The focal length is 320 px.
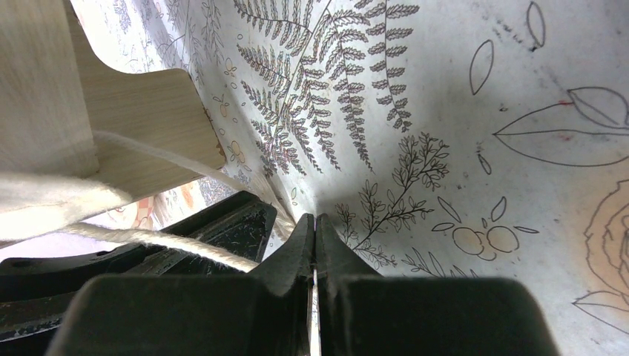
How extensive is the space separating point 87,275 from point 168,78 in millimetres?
129

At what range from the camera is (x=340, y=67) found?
111 mm

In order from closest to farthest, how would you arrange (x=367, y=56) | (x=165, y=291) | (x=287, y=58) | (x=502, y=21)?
1. (x=165, y=291)
2. (x=502, y=21)
3. (x=367, y=56)
4. (x=287, y=58)

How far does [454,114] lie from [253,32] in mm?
101

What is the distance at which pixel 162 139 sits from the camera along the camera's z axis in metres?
0.20

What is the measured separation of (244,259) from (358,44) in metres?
0.10

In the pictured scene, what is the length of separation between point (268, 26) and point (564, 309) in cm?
13.9

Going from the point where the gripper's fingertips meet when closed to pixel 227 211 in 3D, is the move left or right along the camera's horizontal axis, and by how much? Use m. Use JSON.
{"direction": "left", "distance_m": 0.046}

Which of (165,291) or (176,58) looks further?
(176,58)

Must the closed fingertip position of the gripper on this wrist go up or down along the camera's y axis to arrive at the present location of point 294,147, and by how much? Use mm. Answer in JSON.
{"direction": "up", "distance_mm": 34}

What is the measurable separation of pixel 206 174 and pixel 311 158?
10.0 centimetres

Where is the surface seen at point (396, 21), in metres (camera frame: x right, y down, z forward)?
(0.022, -0.045, 0.089)

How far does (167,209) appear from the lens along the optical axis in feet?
1.53

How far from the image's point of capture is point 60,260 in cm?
15.5

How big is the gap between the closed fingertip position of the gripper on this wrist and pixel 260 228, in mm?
32

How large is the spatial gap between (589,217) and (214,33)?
0.583 ft

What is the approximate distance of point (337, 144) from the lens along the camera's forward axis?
0.415 feet

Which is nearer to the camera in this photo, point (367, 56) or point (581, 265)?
point (581, 265)

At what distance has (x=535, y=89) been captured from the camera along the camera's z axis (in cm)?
6.9

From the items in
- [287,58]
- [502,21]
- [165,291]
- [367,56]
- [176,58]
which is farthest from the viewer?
[176,58]

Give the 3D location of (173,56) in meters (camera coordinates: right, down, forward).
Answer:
(-0.105, -0.091, 0.233)

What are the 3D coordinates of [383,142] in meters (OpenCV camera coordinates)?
(0.022, -0.013, 0.108)

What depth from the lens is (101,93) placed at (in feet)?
0.61

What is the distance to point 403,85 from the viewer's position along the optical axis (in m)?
0.09

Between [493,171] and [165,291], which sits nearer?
[165,291]

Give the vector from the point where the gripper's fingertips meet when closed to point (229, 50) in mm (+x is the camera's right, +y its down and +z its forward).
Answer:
(-45, -87, 18)

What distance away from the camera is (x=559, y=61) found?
0.06 metres
